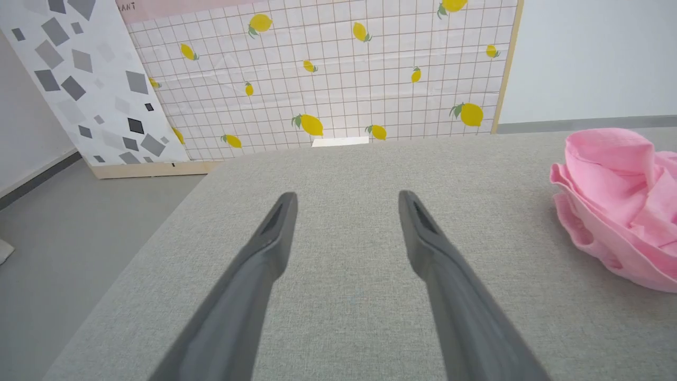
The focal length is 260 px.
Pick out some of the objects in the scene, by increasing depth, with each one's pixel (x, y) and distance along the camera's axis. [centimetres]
white board with gray squares: [81, 55]; 89.6 cm
lemon print partition board: [244, 78]; 91.2 cm

